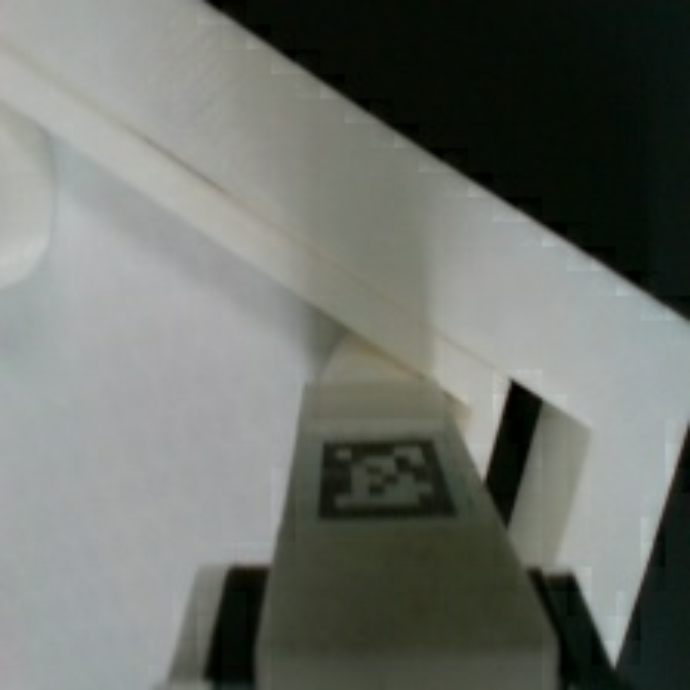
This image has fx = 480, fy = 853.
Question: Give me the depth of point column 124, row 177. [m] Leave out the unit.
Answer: 0.109

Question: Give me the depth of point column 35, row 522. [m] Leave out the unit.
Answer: 0.152

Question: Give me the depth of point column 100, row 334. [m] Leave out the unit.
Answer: 0.142

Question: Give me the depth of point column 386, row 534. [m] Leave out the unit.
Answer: 0.067

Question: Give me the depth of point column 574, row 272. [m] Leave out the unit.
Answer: 0.106

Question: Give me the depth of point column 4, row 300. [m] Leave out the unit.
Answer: 0.142

